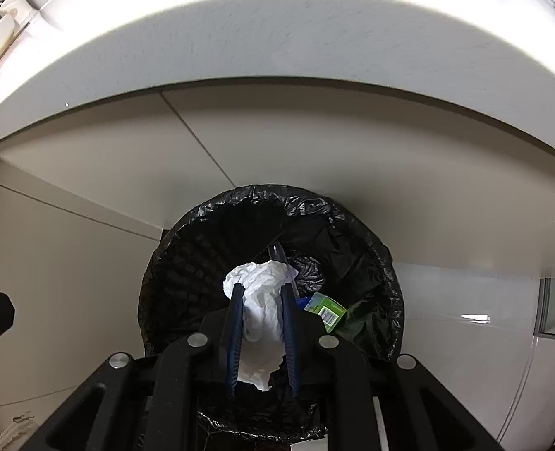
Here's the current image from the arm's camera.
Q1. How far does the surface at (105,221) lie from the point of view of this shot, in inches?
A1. About 22.3 inches.

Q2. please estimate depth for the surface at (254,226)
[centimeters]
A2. About 30.2 centimeters.

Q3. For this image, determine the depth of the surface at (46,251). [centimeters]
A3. About 38.0 centimeters.

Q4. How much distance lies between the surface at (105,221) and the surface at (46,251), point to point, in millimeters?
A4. About 201 millimeters.

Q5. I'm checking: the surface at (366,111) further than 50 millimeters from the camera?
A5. Yes.

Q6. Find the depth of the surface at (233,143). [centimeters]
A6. About 18.1 centimeters.

